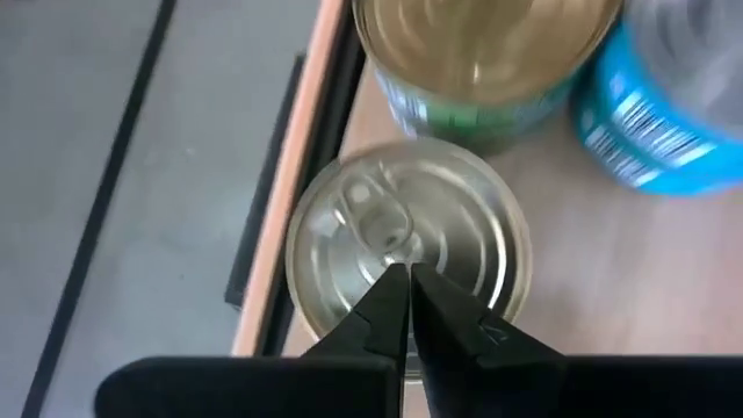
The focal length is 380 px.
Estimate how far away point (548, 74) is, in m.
0.112
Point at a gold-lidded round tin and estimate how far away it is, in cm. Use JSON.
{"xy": [411, 203], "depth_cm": 12.5}
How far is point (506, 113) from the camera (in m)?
0.120
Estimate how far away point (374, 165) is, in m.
0.127
